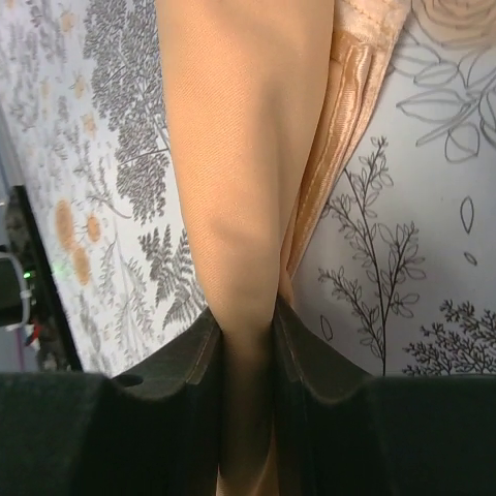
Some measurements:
After going 3.6 cm forward, am I still short of the triangular peach-orange cloth napkin located at <272, 82>? Return a boolean.
false
Which direction and how far sideways to align the fingertips with the triangular peach-orange cloth napkin located at <272, 82>? Answer in cm.
right by 0.6 cm
